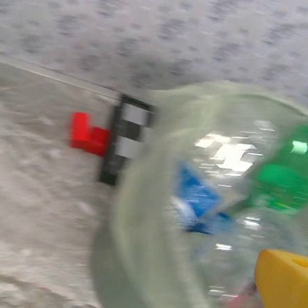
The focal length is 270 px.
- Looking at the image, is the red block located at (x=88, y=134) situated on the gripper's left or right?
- left
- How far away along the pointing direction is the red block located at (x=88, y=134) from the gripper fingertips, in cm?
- 39.0 centimetres
